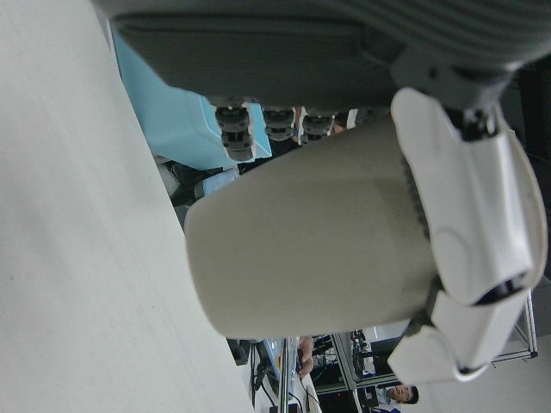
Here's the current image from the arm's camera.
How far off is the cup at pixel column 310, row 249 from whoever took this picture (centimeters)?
11.1cm

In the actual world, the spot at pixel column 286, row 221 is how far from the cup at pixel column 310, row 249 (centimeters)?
1.1cm

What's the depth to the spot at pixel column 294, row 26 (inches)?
2.9in

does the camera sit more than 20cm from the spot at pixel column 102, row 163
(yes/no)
yes

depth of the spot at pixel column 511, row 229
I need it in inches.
3.0in

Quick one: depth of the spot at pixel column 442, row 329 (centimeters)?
9.4cm

